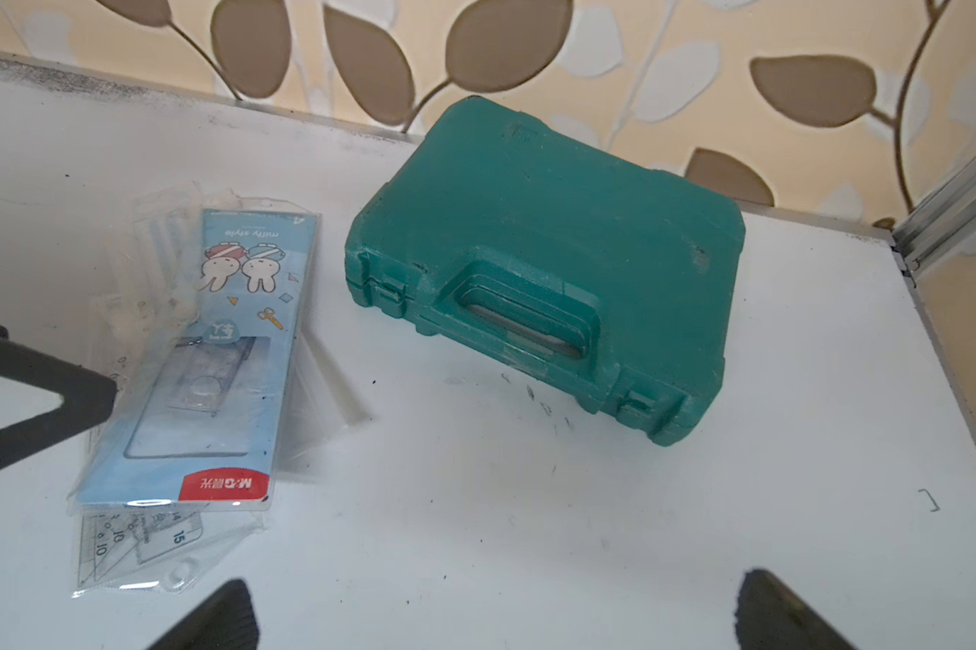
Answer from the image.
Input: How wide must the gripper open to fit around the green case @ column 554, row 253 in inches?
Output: ~9.2 inches
